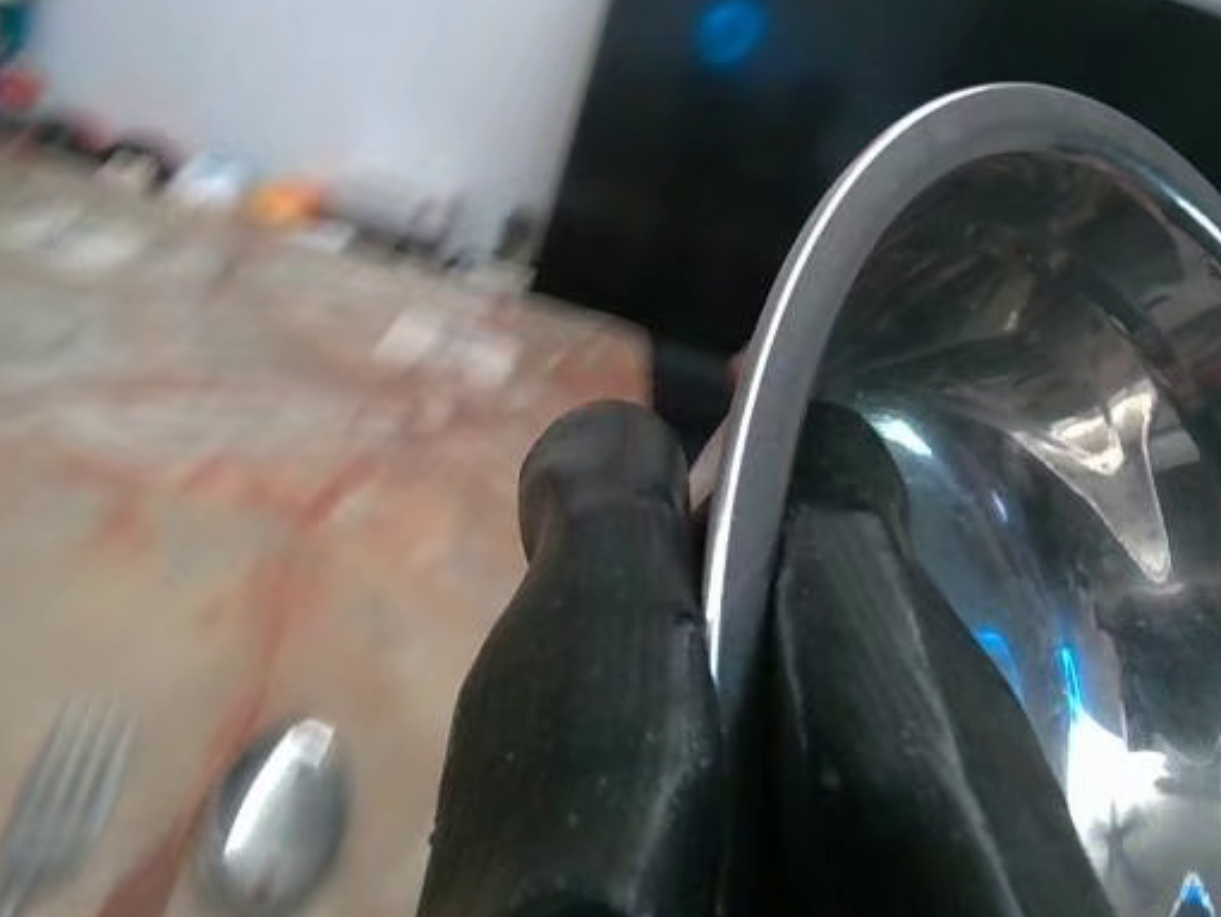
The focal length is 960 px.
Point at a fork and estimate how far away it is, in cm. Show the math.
Position in the image: (49, 796)
Endpoints: (3, 830), (76, 866)
Apparent size = sqrt((76 - 3)^2 + (866 - 830)^2) = 81 px
True size ≈ 2.3 cm
Depth = focal length * true size / apparent size = 960 * 2.3 / 81 = 27.3 cm
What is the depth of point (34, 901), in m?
0.241
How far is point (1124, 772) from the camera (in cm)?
15.9
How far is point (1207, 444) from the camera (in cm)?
16.1
